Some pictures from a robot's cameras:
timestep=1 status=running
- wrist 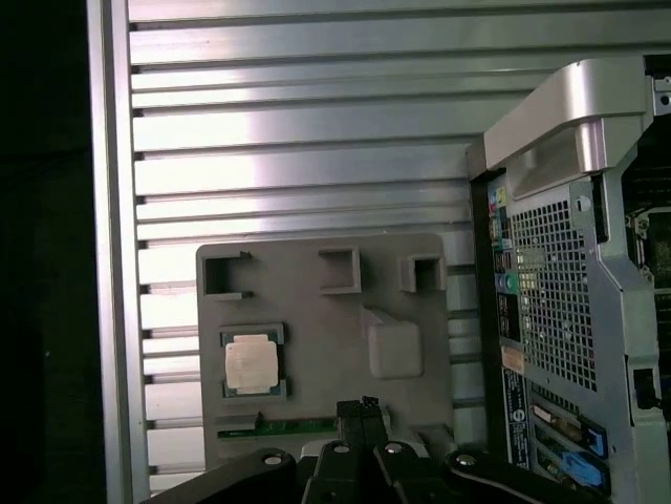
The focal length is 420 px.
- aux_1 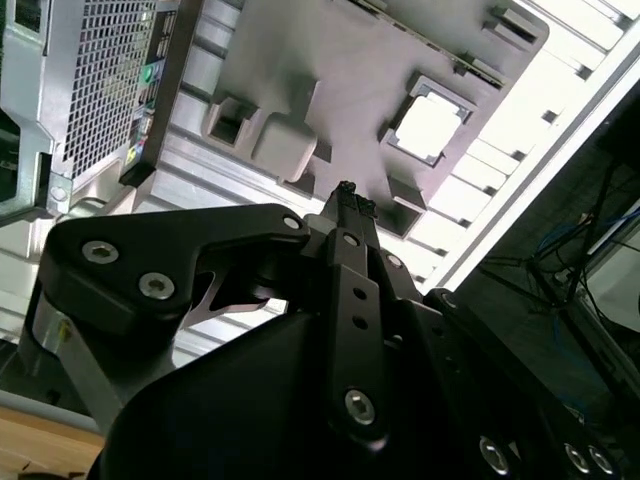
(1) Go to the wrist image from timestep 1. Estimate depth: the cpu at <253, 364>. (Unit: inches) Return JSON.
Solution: {"answer_in": 13.6}
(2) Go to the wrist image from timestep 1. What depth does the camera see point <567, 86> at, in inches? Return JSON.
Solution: {"answer_in": 8.5}
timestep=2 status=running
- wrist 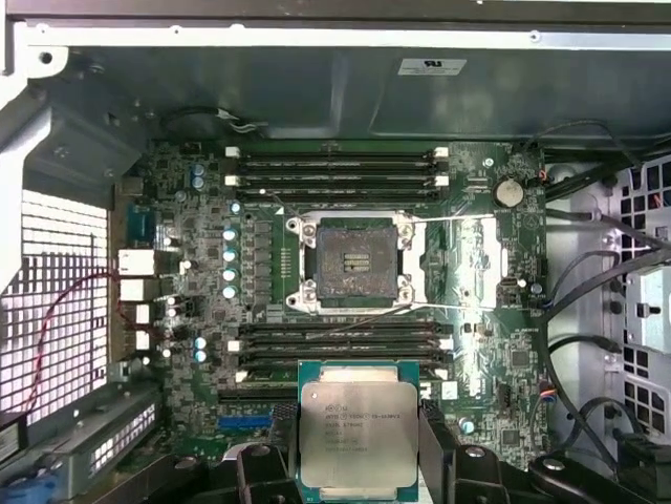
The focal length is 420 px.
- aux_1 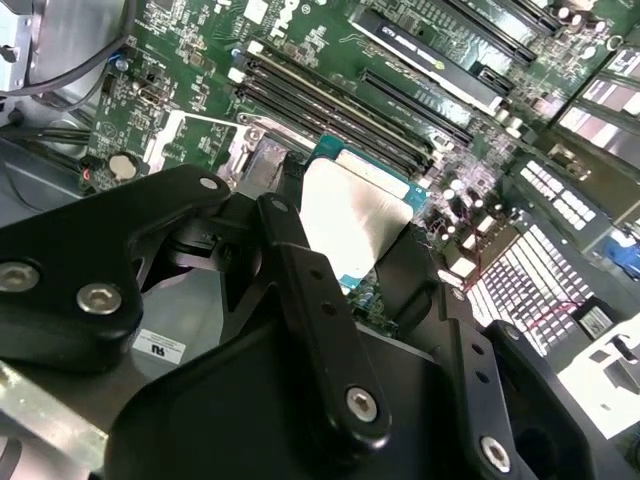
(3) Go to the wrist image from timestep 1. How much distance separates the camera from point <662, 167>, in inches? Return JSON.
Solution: {"answer_in": 14.1}
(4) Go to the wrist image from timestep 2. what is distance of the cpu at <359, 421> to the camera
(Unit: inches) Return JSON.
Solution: {"answer_in": 5.9}
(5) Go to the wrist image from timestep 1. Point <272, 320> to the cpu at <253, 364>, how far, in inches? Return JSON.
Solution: {"answer_in": 1.6}
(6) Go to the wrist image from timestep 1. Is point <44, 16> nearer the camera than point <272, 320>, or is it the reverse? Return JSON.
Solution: {"answer": "point <272, 320>"}
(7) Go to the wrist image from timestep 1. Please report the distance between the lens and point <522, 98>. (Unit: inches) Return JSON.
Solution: {"answer_in": 15.0}
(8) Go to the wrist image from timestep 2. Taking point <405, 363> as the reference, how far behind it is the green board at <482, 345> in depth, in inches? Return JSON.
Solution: {"answer_in": 5.8}
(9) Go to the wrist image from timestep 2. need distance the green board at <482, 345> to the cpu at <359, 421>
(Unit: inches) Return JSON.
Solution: {"answer_in": 7.4}
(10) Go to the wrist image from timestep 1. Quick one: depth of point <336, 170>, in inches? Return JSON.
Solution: {"answer_in": 14.8}
